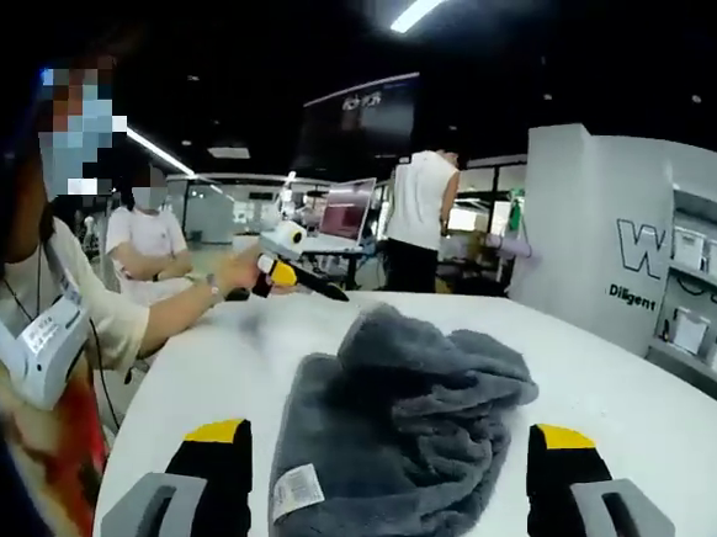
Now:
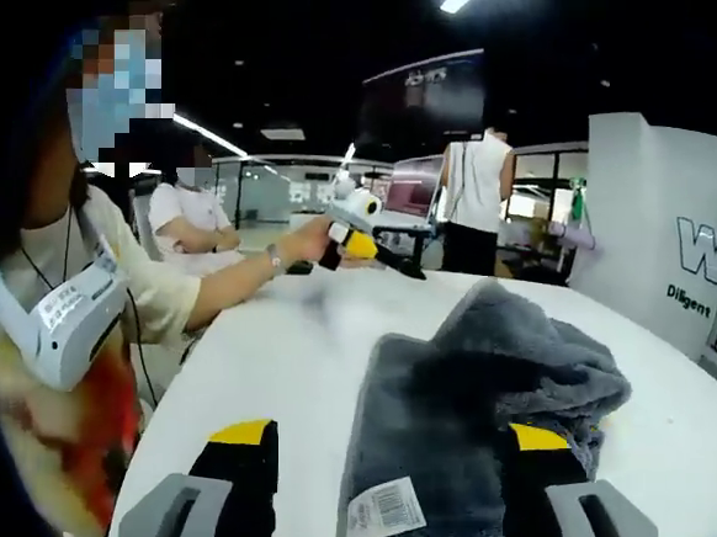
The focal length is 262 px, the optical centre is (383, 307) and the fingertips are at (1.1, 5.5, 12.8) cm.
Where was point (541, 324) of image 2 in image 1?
[432, 338]
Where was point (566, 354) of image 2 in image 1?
[457, 362]
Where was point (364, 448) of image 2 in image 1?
[287, 449]
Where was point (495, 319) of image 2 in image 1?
[383, 337]
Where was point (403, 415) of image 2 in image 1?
[320, 421]
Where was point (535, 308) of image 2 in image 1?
[424, 325]
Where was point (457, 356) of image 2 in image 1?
[359, 370]
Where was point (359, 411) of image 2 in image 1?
[284, 421]
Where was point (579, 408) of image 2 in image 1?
[473, 409]
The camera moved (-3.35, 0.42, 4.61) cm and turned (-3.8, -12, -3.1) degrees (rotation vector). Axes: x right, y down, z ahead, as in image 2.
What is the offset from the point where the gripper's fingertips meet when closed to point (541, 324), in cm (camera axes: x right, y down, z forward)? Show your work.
Match in image 1: (432, 338)
Lens distortion: too large to triangulate
Depth ≈ 18.0 cm
Right of the camera ≈ 12.5 cm
Down from the camera ≈ 1.3 cm
From the fingertips = (right, down, depth) − fingertips = (12.5, 1.3, 18.0) − (1.1, 5.5, 12.8) = (11.4, -4.2, 5.2) cm
Between the fingers? no
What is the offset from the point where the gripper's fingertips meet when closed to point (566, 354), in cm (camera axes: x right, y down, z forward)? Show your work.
Match in image 1: (457, 362)
Lens distortion: too large to triangulate
Depth ≈ 16.8 cm
Right of the camera ≈ 14.4 cm
Down from the camera ≈ 3.7 cm
From the fingertips = (right, down, depth) − fingertips = (14.4, 3.7, 16.8) − (1.1, 5.5, 12.8) = (13.3, -1.8, 4.0) cm
Between the fingers? no
